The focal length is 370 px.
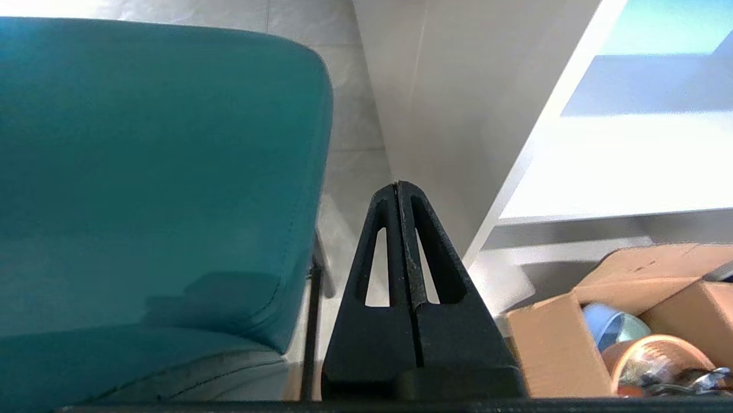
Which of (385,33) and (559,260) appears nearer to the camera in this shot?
(559,260)

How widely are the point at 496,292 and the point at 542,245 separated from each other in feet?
0.573

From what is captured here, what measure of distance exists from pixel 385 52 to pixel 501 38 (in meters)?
0.739

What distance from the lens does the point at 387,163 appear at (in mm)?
1132

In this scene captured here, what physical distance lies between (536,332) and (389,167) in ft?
2.052

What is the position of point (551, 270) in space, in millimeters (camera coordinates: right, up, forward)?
(397, -136, 801)

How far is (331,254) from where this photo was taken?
919 mm

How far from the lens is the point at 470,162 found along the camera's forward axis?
1.589ft

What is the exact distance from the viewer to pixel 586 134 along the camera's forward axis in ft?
1.791

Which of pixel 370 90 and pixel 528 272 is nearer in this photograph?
pixel 528 272

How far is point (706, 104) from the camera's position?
61.8 cm

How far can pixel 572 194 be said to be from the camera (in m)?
0.470

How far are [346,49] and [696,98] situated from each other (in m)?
1.182

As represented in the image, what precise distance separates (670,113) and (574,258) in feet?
1.148

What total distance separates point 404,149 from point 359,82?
0.585 meters

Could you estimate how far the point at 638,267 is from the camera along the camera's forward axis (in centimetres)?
61.7

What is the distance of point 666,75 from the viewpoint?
2.184ft

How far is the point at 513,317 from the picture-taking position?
27.65 inches

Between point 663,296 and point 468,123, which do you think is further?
point 663,296

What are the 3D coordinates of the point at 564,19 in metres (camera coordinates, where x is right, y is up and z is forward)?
(0.151, 0.145, 0.285)

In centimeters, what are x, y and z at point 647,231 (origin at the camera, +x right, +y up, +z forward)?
(67.3, -5.7, 88.7)

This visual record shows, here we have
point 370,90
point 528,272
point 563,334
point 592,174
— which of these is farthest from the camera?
point 370,90

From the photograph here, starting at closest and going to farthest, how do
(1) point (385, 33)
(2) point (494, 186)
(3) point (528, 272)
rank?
(2) point (494, 186)
(3) point (528, 272)
(1) point (385, 33)
